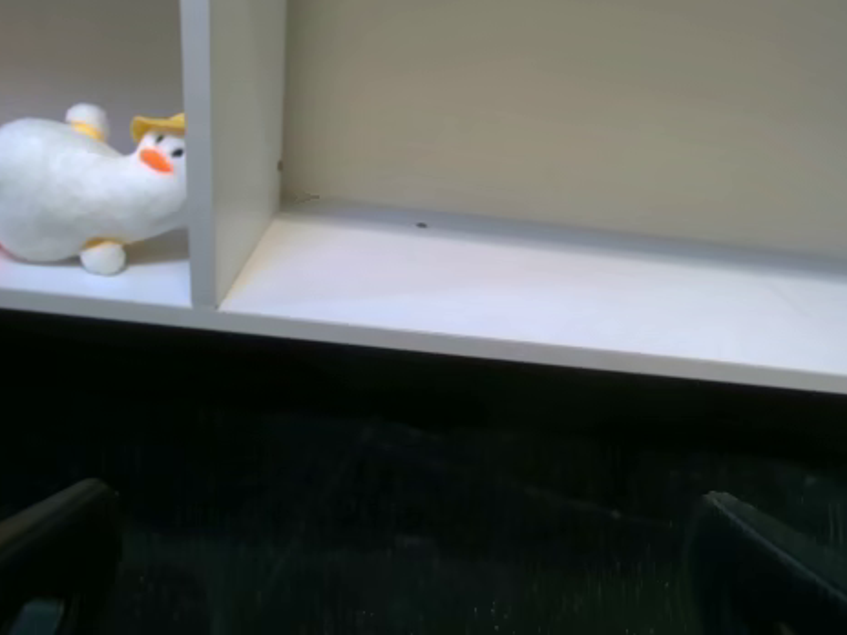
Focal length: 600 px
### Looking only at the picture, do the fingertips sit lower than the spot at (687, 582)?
no

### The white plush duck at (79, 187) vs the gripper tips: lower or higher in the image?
higher

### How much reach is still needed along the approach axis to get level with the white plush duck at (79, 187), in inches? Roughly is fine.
about 9 inches

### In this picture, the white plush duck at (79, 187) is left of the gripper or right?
left

